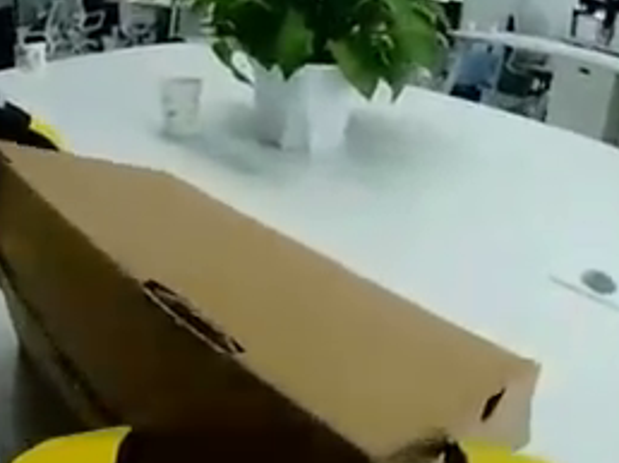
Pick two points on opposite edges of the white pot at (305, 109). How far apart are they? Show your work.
Real size ≈ 14.0 cm
Edge pixels: (256, 107), (352, 110)
Apparent size = sqrt((352 - 256)^2 + (110 - 107)^2) = 96 px
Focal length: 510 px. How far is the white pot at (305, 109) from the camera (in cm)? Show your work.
Depth = focal length * real size / apparent size = 510 * 14.0 / 96 = 74.4 cm
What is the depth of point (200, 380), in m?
0.114
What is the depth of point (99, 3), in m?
5.469
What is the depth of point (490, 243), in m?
0.495
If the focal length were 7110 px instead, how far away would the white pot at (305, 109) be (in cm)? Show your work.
Depth = focal length * real size / apparent size = 7110 * 14.0 / 96 = 1036.9 cm
